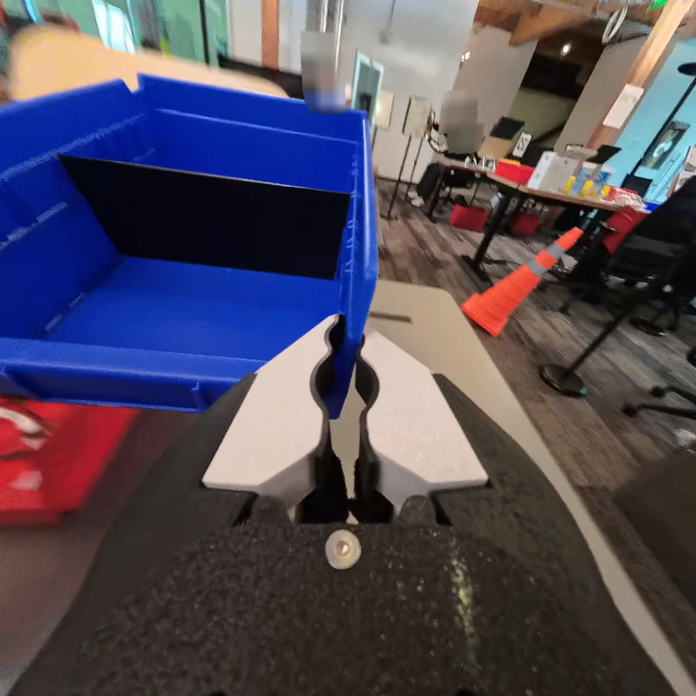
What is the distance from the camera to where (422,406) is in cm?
8.3

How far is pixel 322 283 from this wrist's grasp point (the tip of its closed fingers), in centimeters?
10.8

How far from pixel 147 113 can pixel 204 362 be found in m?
0.29

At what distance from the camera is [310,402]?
84 mm

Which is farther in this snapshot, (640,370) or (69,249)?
(640,370)

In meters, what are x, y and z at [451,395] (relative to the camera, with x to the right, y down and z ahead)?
(0.031, 0.014, 0.087)

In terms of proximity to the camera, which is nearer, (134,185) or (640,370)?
(134,185)

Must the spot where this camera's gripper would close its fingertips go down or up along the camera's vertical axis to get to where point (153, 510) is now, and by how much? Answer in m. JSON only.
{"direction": "down", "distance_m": 0.048}

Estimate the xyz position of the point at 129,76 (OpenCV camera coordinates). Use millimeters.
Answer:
(-278, -345, 371)

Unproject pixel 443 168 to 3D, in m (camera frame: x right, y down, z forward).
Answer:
(1.268, -2.370, 3.861)

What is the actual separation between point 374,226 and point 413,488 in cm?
11.1

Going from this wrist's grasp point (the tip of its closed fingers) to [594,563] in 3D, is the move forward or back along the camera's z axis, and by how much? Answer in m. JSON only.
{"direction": "back", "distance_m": 0.101}

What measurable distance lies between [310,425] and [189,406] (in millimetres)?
92

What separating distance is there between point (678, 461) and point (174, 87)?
5.093 ft

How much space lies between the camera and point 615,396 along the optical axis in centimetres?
165.7

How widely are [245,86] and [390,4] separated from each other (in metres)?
6.84

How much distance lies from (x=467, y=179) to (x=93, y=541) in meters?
4.76

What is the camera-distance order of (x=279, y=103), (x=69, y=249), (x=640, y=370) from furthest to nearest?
(x=640, y=370)
(x=279, y=103)
(x=69, y=249)

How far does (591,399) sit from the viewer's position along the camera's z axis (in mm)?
1592

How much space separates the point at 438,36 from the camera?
16.305 feet

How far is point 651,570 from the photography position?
37.56 inches

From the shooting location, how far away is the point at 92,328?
0.20m

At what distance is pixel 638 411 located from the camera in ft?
5.17

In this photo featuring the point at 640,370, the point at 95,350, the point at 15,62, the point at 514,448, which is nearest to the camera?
the point at 514,448

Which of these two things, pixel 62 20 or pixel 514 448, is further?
pixel 62 20

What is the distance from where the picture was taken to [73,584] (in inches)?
8.26

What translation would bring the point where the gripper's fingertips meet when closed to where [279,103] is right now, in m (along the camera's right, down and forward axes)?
(-0.064, -0.215, 0.122)
